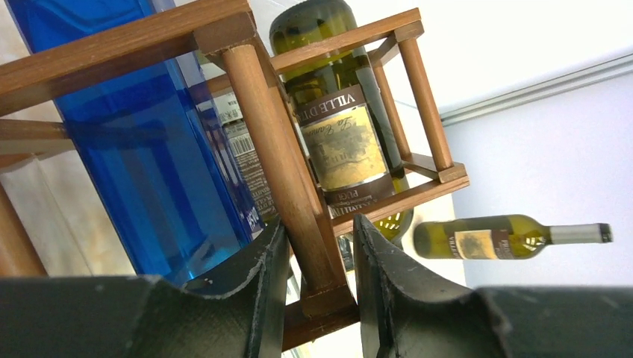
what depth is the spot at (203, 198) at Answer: roughly 16.4 centimeters
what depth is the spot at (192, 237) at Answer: roughly 16.5 centimeters
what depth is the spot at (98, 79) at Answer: roughly 12.0 centimeters
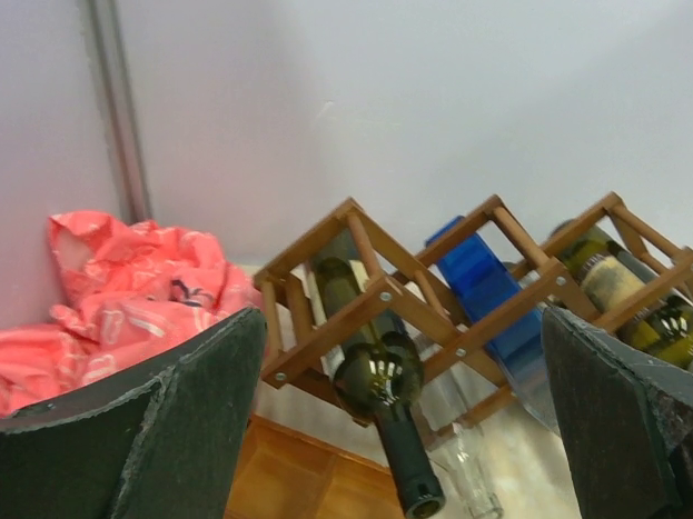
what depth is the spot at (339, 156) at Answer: roughly 67.7 centimeters
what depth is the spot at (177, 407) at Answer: roughly 9.6 centimeters
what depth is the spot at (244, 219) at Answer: roughly 73.9 centimeters
